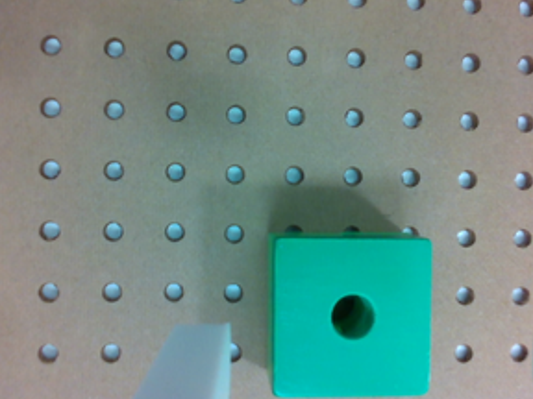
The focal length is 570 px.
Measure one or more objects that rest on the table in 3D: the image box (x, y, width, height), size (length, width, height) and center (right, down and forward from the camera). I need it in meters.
1. green block: [270, 233, 161, 164]; [0.057, 0.057, 0.031]; [0.029, 0.041, 0.220] m

